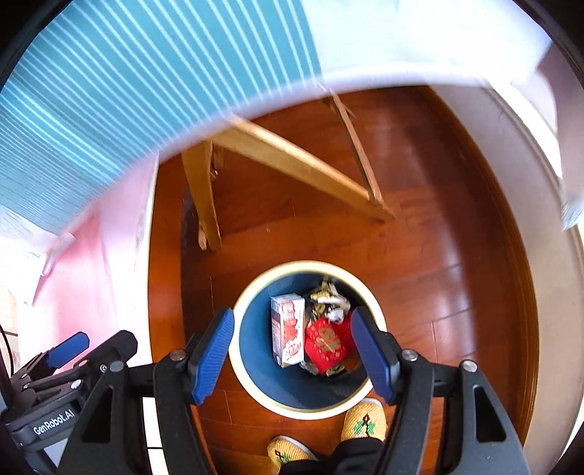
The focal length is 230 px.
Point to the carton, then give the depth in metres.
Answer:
(288, 329), 0.395 metres

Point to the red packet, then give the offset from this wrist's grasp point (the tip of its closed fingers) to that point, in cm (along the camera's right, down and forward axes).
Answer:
[326, 345], offset (6.2, 13.8, 26.1)

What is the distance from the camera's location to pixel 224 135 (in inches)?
9.01

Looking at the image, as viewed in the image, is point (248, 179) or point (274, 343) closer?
point (274, 343)

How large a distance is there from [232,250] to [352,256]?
35.4 cm

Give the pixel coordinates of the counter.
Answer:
(127, 73)

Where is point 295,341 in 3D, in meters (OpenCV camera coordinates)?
(0.006, 0.172, 0.406)

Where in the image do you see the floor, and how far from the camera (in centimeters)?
[438, 256], 49.8 centimeters

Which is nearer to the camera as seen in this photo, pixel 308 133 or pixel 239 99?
pixel 239 99

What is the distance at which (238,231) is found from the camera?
68.1 cm

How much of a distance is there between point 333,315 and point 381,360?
32.8cm

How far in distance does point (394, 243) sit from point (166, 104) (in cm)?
57.4

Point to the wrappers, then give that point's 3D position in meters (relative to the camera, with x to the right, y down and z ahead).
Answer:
(328, 296), at (0.062, 0.077, 0.381)

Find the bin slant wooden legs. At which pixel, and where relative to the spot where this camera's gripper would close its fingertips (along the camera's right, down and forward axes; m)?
(292, 161), offset (-0.001, -0.166, 0.173)

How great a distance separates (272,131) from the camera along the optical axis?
765 millimetres

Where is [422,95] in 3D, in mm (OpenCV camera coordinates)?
(517, -622, 610)

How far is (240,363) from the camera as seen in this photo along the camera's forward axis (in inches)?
12.45

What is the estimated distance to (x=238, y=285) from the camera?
2.081 feet

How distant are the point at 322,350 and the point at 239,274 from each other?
0.350m

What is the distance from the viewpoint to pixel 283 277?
0.370 meters

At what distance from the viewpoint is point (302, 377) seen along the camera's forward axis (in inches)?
15.95

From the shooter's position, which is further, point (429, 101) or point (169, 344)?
point (429, 101)

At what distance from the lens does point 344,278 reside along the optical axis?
317mm
